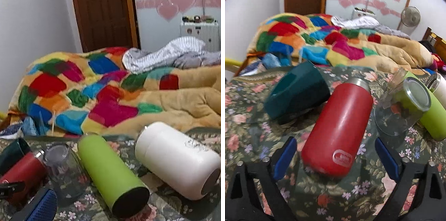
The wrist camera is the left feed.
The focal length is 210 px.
Input: How much is the width of the lime flask at pixel 114,173 in metres? Leave out the unit.
Output: 0.062
Input: Along the viewing direction, how far away is the patchwork blanket at pixel 147,93 in metres? Leave out the unit.
Output: 0.776
Input: Need depth of the lime flask at pixel 114,173 from the camera. I need it in metres. Leave out the unit.
Output: 0.308
